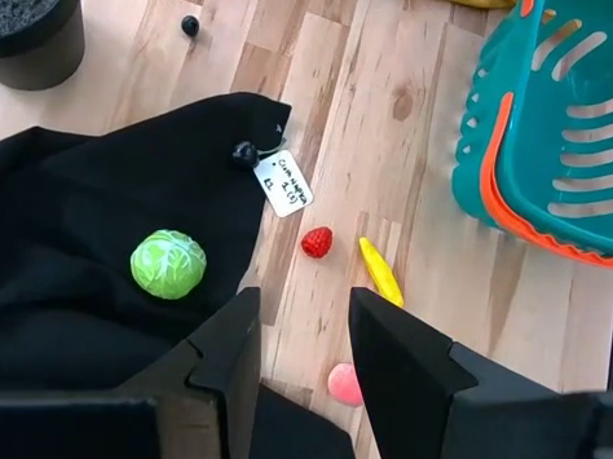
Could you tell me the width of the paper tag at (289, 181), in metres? about 0.033 m
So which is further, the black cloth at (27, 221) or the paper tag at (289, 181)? the paper tag
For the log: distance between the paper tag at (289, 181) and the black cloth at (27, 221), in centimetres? about 19.9 cm
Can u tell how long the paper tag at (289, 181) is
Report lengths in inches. about 2.0 in
